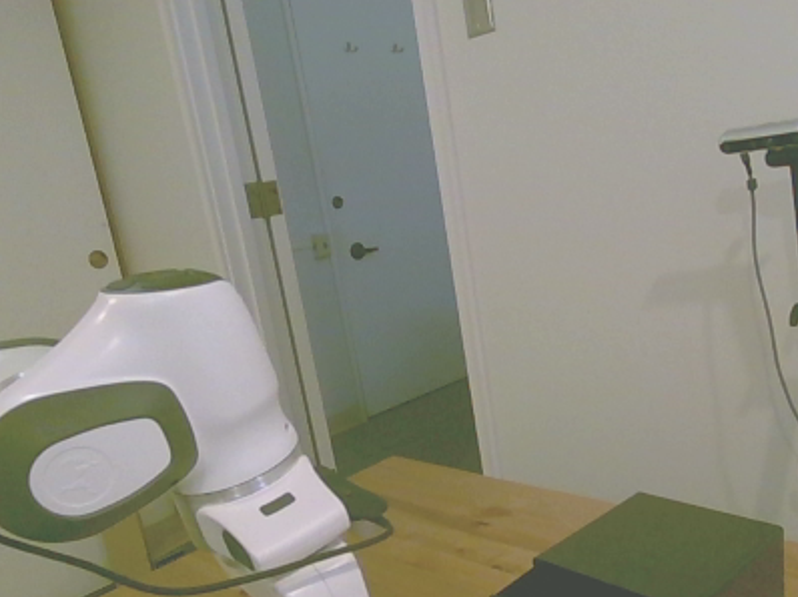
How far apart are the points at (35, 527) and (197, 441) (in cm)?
9.1
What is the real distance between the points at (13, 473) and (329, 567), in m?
0.178
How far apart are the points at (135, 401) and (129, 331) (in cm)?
4.2
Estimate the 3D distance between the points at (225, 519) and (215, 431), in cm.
5.6
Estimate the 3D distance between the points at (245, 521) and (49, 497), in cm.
10.8
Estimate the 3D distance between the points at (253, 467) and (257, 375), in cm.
5.8
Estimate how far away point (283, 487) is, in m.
0.504
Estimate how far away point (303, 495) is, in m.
0.499
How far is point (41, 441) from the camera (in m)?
0.407
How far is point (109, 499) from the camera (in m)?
0.431
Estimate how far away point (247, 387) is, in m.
0.484
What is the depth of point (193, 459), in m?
0.462
